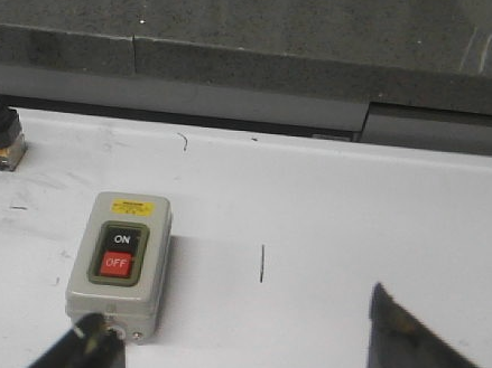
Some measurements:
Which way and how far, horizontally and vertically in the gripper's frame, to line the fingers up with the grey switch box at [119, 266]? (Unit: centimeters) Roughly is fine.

Left by 8 centimetres; down by 10 centimetres

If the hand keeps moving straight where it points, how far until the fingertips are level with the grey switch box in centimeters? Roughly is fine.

~22 centimetres

